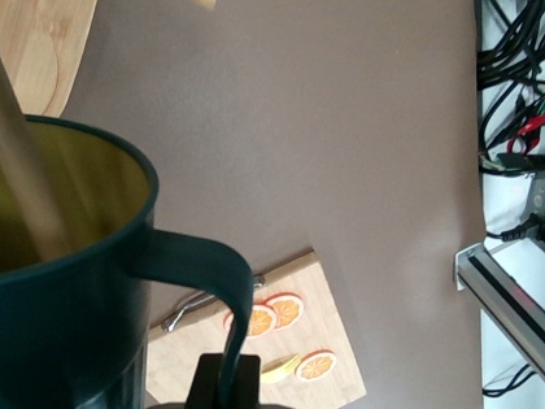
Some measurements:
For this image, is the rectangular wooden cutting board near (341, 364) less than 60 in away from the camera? yes
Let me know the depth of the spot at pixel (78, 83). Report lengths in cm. 35.4 cm
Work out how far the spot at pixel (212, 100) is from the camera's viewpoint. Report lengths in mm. 399 mm
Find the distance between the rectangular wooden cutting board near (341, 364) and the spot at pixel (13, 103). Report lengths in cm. 62.3 cm
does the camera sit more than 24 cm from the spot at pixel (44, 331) no
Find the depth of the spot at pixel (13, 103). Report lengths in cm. 11.8 cm
